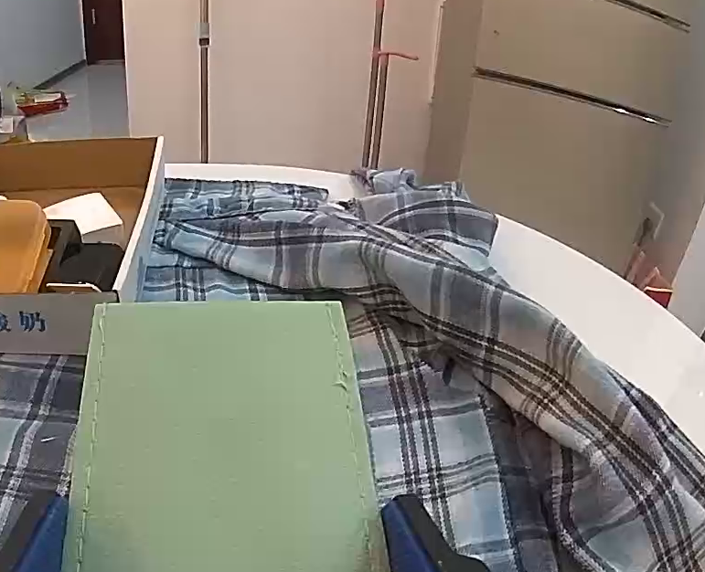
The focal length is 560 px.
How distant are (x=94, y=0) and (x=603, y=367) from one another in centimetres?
455.1

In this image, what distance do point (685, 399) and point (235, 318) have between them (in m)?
0.288

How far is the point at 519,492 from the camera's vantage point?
215 mm

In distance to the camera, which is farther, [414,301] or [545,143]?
[545,143]

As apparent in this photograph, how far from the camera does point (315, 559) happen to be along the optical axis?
107mm

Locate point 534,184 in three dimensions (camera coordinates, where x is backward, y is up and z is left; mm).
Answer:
(-1286, 247, -442)

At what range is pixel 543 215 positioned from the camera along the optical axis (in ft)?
4.360

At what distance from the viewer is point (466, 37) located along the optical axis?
1.220 m

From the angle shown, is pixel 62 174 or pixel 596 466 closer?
pixel 596 466

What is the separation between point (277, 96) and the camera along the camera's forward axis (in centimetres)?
161.8

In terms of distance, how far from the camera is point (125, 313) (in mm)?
140

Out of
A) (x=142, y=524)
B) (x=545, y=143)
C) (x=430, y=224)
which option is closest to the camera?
(x=142, y=524)

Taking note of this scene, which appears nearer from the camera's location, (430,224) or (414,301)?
(414,301)

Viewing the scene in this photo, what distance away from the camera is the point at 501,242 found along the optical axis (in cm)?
41.2

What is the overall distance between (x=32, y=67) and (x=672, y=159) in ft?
11.574

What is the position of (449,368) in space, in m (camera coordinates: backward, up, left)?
(-0.271, -0.039, -0.048)

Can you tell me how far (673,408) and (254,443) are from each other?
0.274 meters

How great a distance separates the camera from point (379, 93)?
140.7cm

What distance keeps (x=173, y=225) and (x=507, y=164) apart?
1060mm

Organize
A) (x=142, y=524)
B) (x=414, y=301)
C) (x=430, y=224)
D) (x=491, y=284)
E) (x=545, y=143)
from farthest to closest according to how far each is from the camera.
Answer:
1. (x=545, y=143)
2. (x=430, y=224)
3. (x=414, y=301)
4. (x=491, y=284)
5. (x=142, y=524)

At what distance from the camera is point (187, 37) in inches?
59.34

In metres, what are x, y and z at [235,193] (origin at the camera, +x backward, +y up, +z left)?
(-0.402, 0.069, 0.084)

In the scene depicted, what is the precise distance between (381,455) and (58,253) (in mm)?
186
